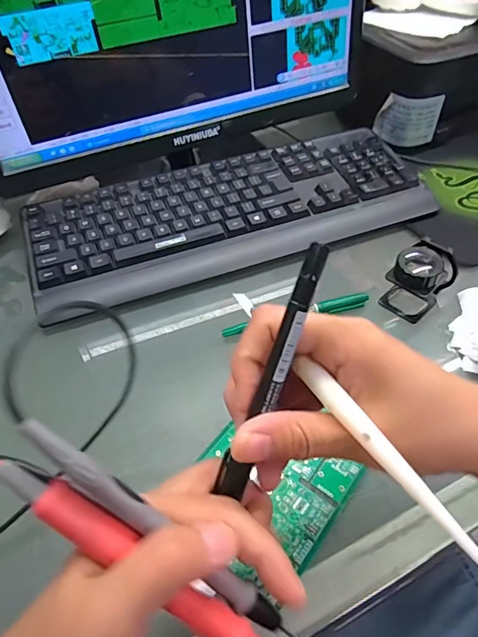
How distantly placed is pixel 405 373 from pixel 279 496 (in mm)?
160

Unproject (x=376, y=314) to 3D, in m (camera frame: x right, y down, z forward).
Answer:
(0.128, -0.004, 0.412)

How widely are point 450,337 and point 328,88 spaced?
345mm

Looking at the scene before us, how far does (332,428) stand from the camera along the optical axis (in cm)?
18.0

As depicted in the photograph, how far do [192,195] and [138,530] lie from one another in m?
0.39

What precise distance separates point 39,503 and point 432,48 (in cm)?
61.2

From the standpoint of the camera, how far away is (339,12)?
0.49 metres

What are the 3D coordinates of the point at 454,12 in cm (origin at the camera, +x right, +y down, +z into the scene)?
(27.9, -39.7, 57.1)

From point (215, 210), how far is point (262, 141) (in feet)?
0.78

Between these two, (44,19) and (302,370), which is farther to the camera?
(44,19)

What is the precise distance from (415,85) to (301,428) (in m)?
0.67

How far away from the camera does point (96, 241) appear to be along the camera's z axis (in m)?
0.45

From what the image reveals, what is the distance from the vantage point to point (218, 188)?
1.615 ft

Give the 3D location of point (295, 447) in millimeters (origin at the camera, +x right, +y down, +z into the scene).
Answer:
(23, 53, 180)

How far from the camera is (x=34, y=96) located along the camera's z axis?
0.76 m

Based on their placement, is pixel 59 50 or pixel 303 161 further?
pixel 303 161

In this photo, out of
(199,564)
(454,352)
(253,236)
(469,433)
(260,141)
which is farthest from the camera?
(260,141)

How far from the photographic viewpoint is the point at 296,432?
7.07 inches

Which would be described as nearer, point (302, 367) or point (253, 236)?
point (302, 367)

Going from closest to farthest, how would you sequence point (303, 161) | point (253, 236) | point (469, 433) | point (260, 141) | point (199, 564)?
point (199, 564) < point (469, 433) < point (253, 236) < point (303, 161) < point (260, 141)

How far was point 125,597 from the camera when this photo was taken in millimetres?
141

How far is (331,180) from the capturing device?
0.50 m

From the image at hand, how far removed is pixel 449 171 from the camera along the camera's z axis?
564 mm
